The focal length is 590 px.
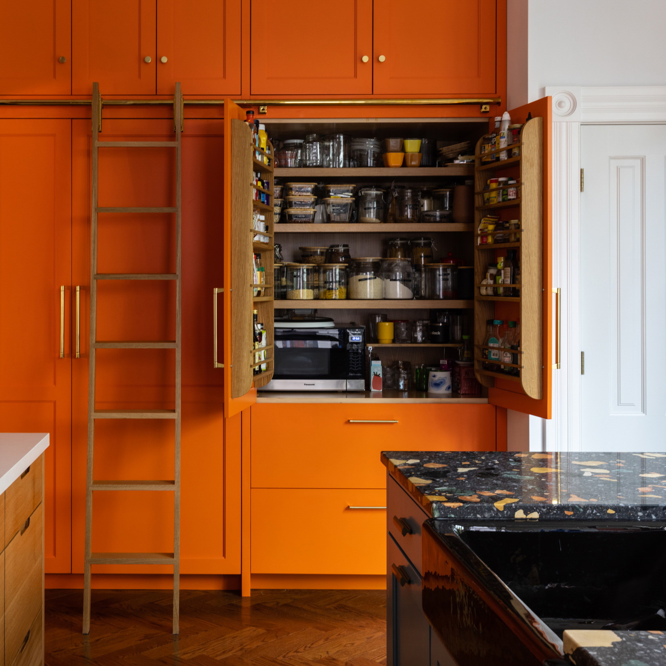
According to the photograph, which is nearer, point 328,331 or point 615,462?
point 615,462

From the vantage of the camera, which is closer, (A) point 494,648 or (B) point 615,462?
(A) point 494,648

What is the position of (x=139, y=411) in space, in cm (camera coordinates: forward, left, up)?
(252, 83, -34)

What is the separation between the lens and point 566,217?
2.54 meters

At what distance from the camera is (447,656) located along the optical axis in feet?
3.36

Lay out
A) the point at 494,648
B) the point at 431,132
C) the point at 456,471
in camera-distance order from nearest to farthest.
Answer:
1. the point at 494,648
2. the point at 456,471
3. the point at 431,132

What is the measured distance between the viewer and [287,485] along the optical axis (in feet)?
8.88

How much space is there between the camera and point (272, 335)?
279cm

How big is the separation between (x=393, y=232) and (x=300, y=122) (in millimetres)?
708

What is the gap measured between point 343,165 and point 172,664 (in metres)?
2.26

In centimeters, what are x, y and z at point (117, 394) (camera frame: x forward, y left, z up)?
(271, 99, -28)

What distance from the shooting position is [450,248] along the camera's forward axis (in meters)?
3.12

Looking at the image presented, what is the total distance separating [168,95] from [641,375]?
2487 mm

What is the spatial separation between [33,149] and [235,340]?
4.43 ft

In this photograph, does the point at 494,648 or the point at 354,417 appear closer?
the point at 494,648

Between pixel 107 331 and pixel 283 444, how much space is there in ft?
3.16

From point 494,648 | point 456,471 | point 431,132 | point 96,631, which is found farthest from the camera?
point 431,132

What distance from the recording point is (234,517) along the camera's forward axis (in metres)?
2.71

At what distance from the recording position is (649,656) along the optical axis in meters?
0.57

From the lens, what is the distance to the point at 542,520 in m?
1.09

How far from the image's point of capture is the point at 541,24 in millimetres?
2514

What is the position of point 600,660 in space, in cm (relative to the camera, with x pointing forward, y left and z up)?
(56, -25, -31)

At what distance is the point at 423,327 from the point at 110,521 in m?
1.76
